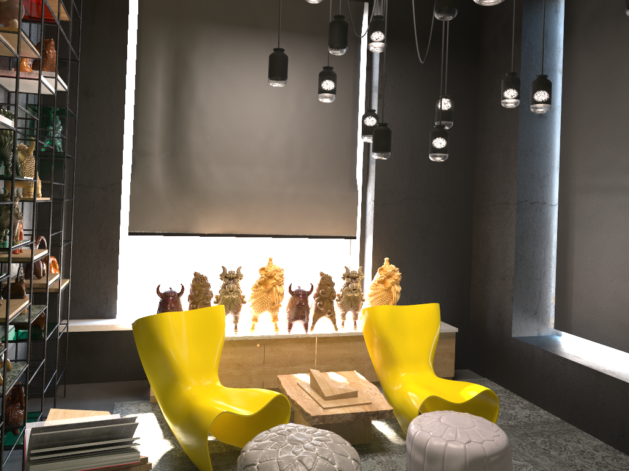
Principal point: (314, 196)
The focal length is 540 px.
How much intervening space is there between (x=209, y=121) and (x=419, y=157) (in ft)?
6.83

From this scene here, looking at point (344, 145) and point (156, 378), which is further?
point (344, 145)

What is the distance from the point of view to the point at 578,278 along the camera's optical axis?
476cm

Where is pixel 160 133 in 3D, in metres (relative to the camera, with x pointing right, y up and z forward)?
(-1.40, 0.57, 4.93)

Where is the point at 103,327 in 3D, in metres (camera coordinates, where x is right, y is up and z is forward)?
(-1.79, -1.11, 4.61)

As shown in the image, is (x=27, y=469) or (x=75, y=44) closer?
(x=27, y=469)

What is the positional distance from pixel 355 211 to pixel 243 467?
3.04 metres

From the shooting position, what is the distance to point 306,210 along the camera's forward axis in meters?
5.31

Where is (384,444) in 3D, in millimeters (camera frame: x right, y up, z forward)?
(484, -1711, 3740)

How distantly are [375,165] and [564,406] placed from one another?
2.60 m

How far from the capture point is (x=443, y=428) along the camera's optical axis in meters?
3.13

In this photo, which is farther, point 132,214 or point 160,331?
point 132,214

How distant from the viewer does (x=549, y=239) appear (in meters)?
5.05

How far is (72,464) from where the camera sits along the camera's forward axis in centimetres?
203

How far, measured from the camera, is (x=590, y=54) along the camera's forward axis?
4.72m

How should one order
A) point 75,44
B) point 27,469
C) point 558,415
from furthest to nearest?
point 75,44, point 558,415, point 27,469

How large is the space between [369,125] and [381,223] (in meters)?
1.66

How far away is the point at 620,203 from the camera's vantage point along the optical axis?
14.3 ft

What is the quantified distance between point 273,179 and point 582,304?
9.76ft

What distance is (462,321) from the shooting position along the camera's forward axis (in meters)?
5.56

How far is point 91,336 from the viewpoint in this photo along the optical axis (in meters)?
4.75

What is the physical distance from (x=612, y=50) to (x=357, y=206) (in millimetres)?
2611

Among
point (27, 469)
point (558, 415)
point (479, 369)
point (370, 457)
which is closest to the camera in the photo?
point (27, 469)
